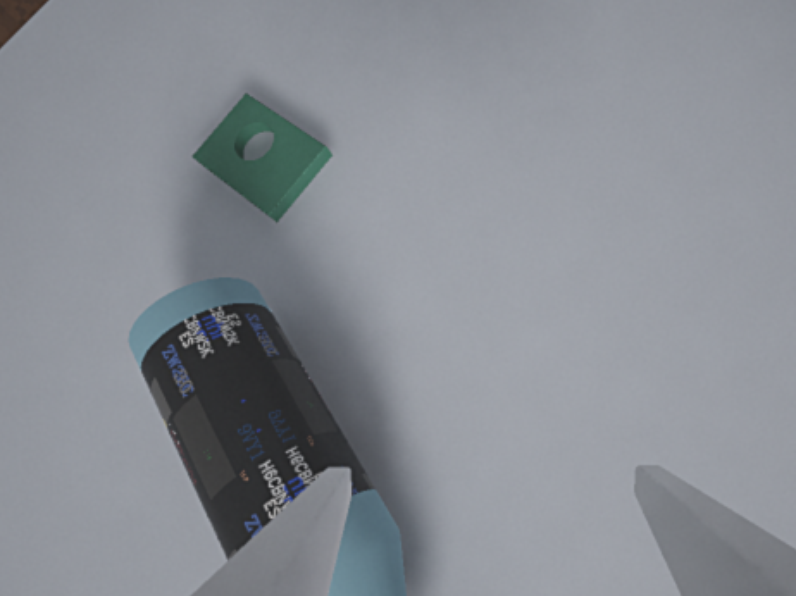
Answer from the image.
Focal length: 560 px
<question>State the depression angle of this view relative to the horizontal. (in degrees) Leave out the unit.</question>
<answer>66</answer>
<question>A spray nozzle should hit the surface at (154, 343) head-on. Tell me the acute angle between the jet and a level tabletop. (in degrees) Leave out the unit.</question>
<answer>74</answer>
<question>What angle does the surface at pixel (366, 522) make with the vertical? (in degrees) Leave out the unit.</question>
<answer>27</answer>
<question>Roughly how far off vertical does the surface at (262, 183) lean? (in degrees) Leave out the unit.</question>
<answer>90</answer>
